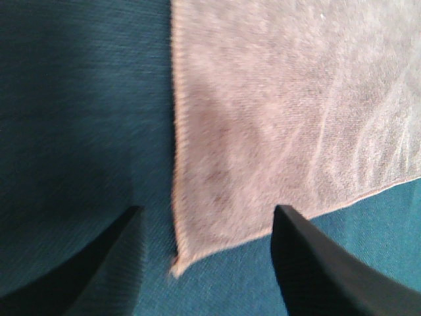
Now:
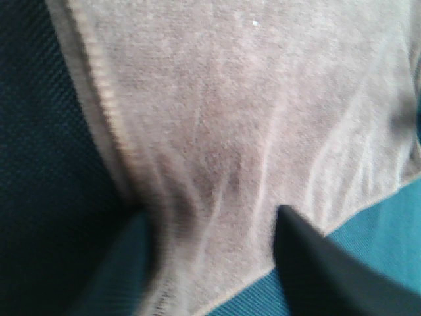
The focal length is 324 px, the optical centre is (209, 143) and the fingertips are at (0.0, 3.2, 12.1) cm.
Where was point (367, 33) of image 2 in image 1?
[408, 33]
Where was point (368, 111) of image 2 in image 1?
[407, 99]
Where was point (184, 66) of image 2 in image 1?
[275, 40]
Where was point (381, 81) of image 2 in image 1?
[418, 74]
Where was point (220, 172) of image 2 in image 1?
[292, 122]
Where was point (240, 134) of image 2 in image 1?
[308, 96]
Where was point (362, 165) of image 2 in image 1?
[400, 145]
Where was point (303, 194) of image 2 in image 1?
[351, 157]
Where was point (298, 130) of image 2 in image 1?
[349, 104]
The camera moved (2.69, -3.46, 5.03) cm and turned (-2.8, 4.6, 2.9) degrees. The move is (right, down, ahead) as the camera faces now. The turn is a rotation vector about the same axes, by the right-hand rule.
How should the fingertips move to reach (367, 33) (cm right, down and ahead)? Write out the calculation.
Match in image 1: (408, 33)
Lens distortion: small
With the camera's turn undone = (408, 33) rotated by (2.8, -4.6, -2.9) degrees = (371, 11)
Disparity in y = 11 - 33 = -22 px
Pixels from centre = 11 - 143 = -132 px
Depth = (focal length · move down - pixels from centre · move ahead) / disparity = (324 · (-3.46) - (-132) · 5.03) / (-22) = (-1121.04 - (-663.96)) / (-22) = -457.08 / (-22) = 20.8 cm
Right of the camera ≈ 10.0 cm
Down from the camera ≈ -6.9 cm
From the fingertips = (right, down, depth) - fingertips = (10.0, -6.9, 20.8) - (0.0, 3.2, 12.1) = (10.0, -10.1, 8.7) cm
Between the fingers? no
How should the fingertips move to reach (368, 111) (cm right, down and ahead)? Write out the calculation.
Match in image 1: (407, 99)
Lens distortion: small
With the camera's turn undone = (407, 99) rotated by (2.8, -4.6, -2.9) degrees = (372, 76)
Disparity in y = 76 - 111 = -35 px
Pixels from centre = 76 - 143 = -67 px
Depth = (focal length · move down - pixels from centre · move ahead) / disparity = (324 · (-3.46) - (-67) · 5.03) / (-35) = (-1121.04 - (-337.01)) / (-35) = -784.03 / (-35) = 22.4 cm
Right of the camera = (x - centre x) · depth / focal length = (368 - 209) · 22.4 / 324 = 11.0 cm
Down from the camera = (y - centre y) · depth / focal length = (111 - 143) · 22.4 / 324 = -2.2 cm
From the fingertips = (right, down, depth) - fingertips = (11.0, -2.2, 22.4) - (0.0, 3.2, 12.1) = (11.0, -5.4, 10.3) cm
Between the fingers? no
